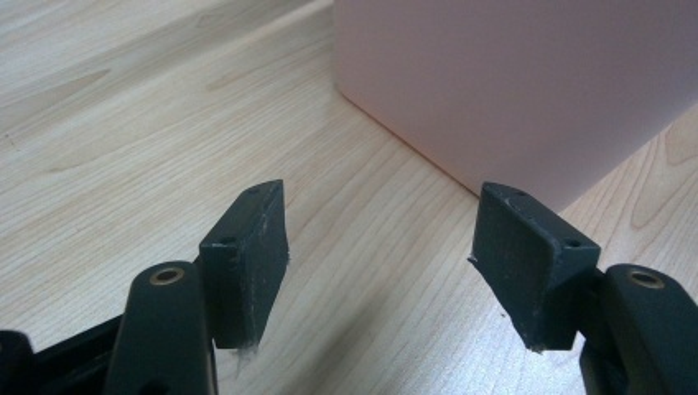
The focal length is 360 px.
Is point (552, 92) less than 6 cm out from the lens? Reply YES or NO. NO.
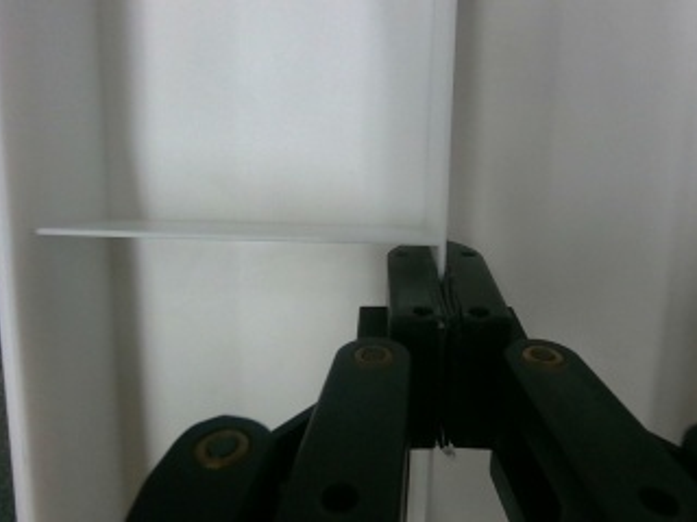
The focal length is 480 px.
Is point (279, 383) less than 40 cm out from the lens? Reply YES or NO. YES.
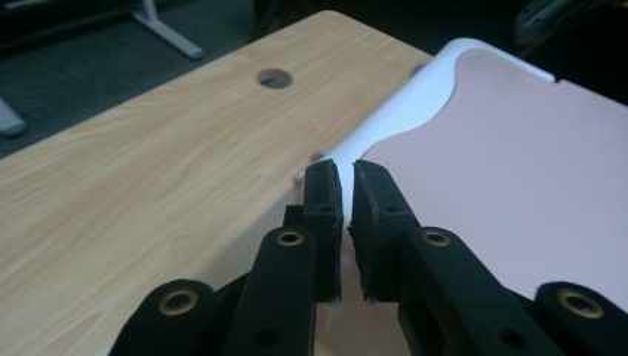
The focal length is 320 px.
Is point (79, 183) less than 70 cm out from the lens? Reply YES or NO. YES.
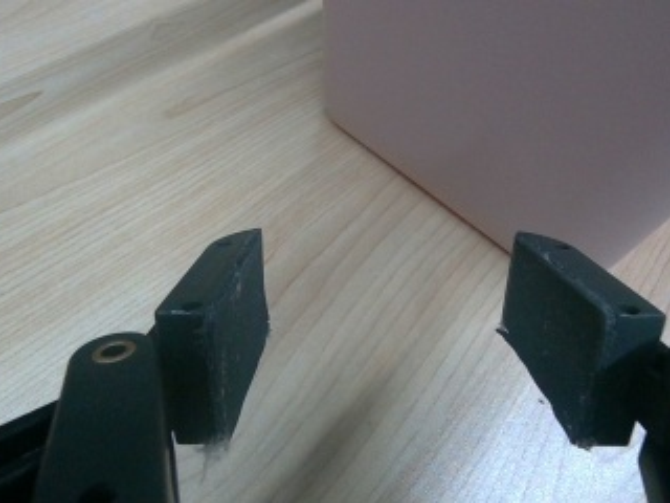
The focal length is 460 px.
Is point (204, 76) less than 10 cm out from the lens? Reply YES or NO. NO.
